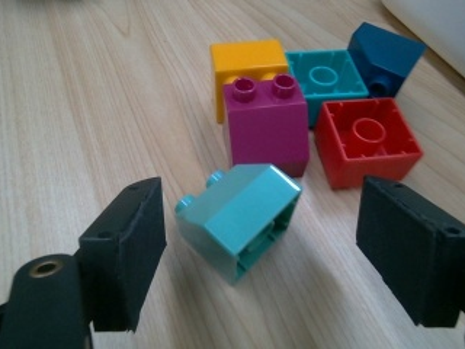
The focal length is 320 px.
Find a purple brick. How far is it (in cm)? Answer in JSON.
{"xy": [266, 109], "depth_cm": 12.2}
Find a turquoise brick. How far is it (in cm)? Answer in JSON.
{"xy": [234, 220], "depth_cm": 9.3}
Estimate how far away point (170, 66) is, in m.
0.179
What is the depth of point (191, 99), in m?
0.164
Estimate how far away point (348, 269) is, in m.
0.117
